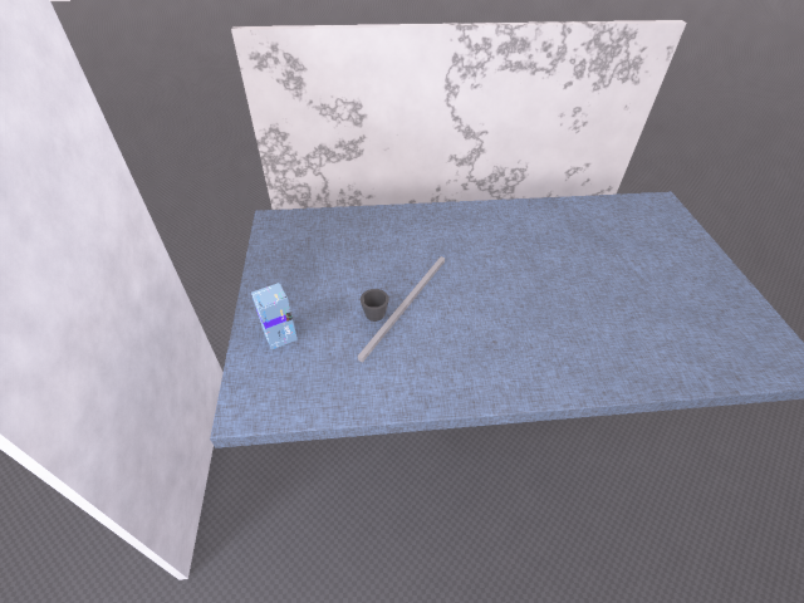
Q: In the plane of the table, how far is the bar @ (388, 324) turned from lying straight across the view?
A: 59°
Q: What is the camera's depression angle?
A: 47°
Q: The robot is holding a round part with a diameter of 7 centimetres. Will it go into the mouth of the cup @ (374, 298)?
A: Nope
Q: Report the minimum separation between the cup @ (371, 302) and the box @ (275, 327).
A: 11 centimetres
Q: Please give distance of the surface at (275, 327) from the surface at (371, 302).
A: 17 centimetres
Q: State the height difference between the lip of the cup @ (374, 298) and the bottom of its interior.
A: 4 centimetres
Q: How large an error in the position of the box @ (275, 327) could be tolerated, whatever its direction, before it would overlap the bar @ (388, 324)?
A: 11 centimetres
